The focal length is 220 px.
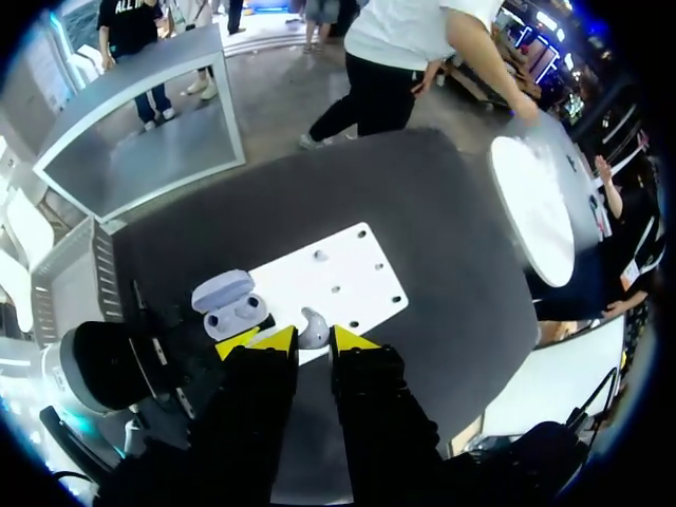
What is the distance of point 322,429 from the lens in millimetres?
260

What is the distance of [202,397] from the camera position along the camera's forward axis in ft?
0.810

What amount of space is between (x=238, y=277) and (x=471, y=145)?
7.169ft

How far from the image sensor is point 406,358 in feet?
1.021

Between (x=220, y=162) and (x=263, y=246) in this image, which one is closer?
(x=263, y=246)

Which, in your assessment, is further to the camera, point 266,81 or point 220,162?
point 266,81

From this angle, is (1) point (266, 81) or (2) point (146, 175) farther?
(1) point (266, 81)

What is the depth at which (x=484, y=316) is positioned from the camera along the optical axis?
0.346m

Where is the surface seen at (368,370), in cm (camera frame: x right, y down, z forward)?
(1.6, 4.7, 7.6)

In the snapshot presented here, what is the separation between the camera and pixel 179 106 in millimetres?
1369

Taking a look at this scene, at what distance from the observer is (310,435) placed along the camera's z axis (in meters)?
0.254

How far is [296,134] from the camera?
1.333m

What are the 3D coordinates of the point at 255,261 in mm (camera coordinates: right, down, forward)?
(-107, 21, 330)

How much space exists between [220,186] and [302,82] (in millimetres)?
1773

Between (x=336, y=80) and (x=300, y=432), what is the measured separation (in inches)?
89.04

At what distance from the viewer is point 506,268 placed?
382mm

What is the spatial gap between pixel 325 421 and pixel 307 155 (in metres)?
0.465
